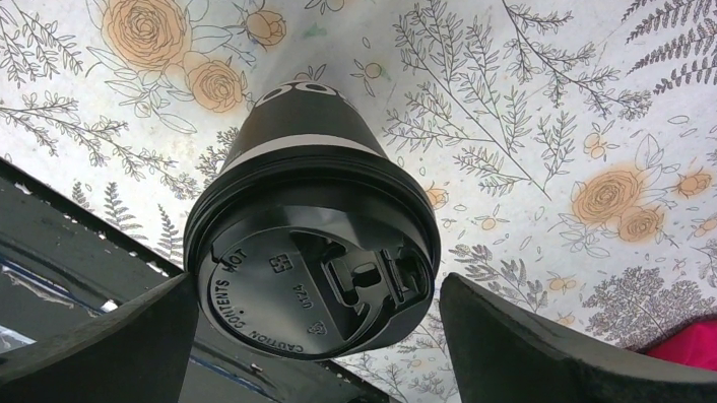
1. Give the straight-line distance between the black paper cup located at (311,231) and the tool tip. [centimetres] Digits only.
2.7
